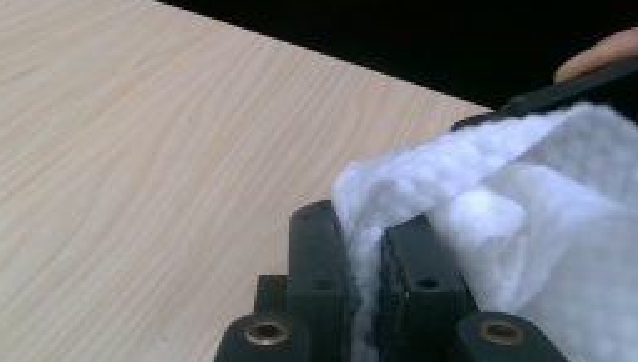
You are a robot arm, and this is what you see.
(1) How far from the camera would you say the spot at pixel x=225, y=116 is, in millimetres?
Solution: 380 millimetres
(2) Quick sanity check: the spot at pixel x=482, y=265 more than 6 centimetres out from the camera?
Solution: Yes
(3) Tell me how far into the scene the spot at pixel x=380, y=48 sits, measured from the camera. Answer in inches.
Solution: 32.3 inches
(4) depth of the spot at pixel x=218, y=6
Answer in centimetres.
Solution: 94.7 centimetres
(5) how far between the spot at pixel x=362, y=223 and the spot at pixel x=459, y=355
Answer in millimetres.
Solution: 36 millimetres
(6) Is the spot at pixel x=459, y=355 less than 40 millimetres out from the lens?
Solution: No
